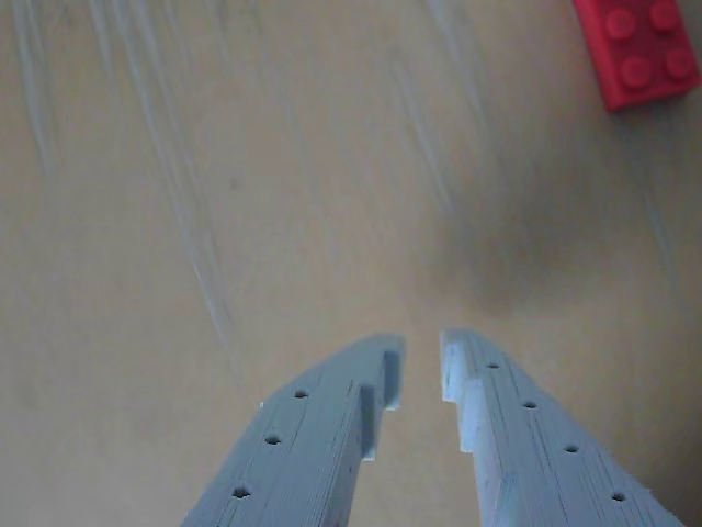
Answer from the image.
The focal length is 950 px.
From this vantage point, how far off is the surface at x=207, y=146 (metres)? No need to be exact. 0.20 m
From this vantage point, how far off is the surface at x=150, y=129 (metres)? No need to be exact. 0.20 m
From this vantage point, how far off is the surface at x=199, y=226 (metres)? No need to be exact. 0.20 m
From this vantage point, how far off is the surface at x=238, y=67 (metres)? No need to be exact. 0.20 m
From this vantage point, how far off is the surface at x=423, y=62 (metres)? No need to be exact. 0.21 m
